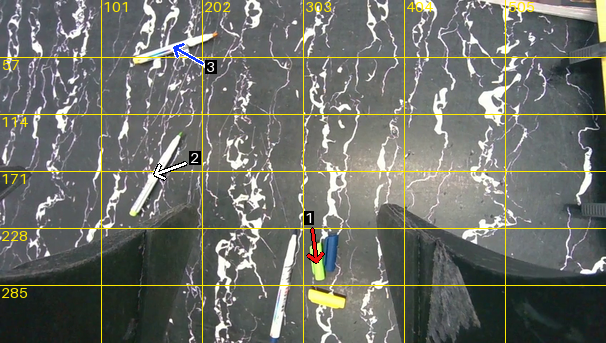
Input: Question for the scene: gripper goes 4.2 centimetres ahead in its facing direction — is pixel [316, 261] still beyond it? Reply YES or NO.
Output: YES
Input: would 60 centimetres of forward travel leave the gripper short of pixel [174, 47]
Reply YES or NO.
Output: NO
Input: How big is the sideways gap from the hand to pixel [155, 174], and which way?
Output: left by 19.2 centimetres
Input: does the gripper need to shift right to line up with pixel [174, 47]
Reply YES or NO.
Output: NO
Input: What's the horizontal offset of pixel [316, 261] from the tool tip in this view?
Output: right by 2.5 centimetres
